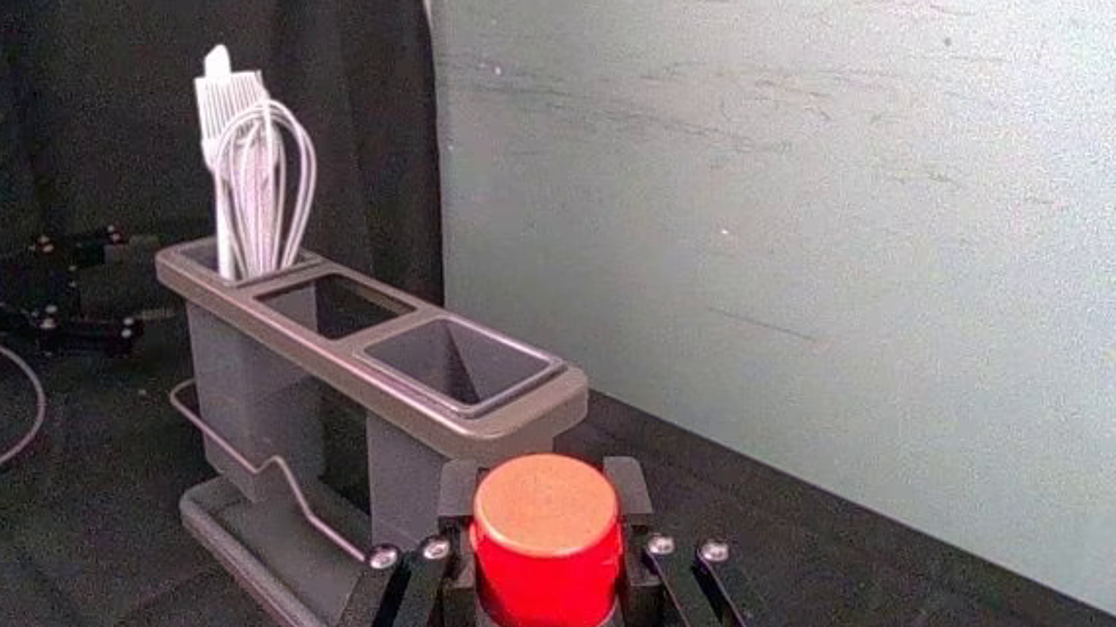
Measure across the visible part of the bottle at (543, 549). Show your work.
Actual size ≈ 2.5 cm
Edge pixels: (475, 556), (623, 541)
Apparent size = √((623 − 475)² + (556 − 541)²) = 149 px
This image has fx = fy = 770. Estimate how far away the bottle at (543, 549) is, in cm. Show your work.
Distance = focal length × actual size / apparent size = 770 × 2.5 / 149 = 12.9 cm
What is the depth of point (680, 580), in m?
0.12
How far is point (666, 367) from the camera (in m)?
0.89
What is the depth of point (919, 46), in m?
0.64
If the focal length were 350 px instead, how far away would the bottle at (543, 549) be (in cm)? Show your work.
Distance = focal length × actual size / apparent size = 350 × 2.5 / 149 = 5.9 cm
